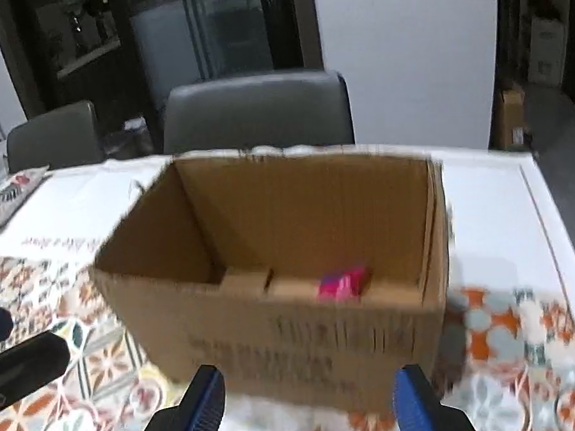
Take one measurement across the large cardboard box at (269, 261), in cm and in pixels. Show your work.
True size ≈ 19.5 cm
Endpoints: (261, 395), (277, 155)
Size in the image = √((277 - 261)² + (395 - 155)²) = 241 px
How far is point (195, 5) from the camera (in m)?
1.23
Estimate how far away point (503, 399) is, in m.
0.29
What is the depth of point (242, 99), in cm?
67.0
